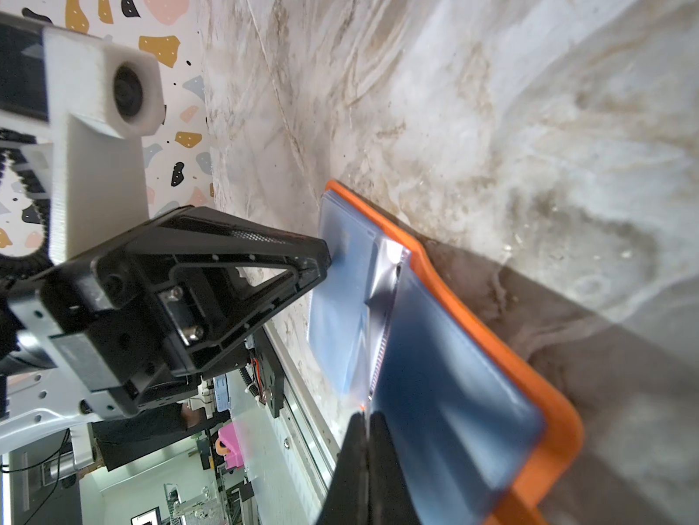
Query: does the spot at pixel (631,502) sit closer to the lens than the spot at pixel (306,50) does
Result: Yes
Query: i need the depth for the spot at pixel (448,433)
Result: 8.4 centimetres
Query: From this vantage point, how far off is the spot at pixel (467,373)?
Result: 7.8 centimetres
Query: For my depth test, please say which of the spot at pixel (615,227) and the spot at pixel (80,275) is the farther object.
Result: The spot at pixel (80,275)
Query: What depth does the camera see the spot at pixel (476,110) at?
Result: 8.4 centimetres
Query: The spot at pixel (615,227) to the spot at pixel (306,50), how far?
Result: 17.0 centimetres
